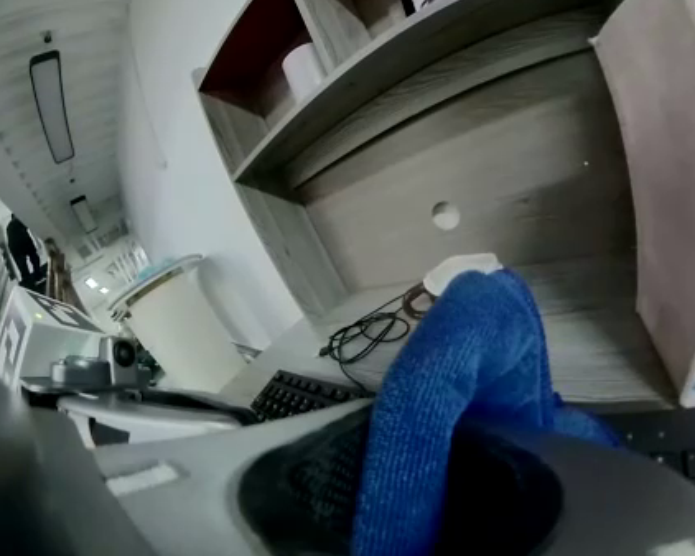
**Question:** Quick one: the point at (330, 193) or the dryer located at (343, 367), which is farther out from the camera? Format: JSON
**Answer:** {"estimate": null}

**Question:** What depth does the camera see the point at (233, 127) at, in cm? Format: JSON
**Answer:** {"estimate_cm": 47.7}

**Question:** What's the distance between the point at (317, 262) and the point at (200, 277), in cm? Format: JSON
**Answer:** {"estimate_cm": 139.4}

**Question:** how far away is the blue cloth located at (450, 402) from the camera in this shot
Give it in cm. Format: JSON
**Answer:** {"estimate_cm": 6.8}

